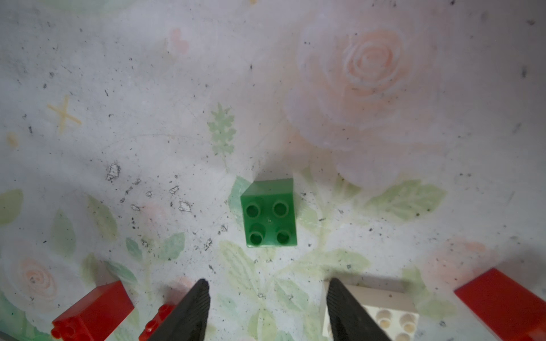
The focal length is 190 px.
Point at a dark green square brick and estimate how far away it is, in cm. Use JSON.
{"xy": [268, 198], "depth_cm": 11.2}
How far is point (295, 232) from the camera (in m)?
0.114
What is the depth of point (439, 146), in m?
0.128
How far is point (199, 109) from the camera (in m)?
0.145
